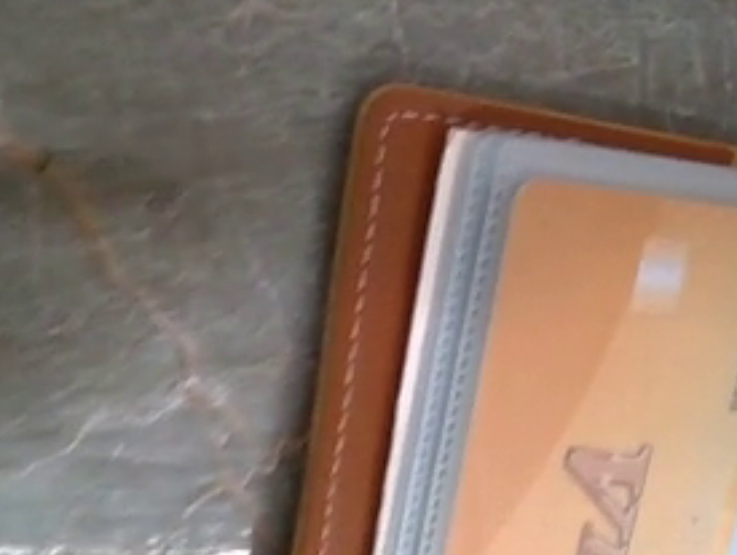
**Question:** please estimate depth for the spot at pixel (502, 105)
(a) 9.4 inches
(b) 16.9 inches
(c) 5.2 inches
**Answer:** (c)

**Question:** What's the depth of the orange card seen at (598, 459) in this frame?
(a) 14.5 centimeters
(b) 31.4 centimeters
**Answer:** (a)

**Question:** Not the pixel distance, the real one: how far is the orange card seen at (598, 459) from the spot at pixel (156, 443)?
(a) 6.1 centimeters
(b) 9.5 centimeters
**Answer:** (a)

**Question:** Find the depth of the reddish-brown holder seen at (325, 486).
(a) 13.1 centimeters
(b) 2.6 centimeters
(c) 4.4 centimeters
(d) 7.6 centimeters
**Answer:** (a)

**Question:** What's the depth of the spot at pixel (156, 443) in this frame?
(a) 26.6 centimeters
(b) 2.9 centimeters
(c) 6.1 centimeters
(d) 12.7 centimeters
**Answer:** (d)

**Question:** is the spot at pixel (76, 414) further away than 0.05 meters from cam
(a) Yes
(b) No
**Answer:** (a)

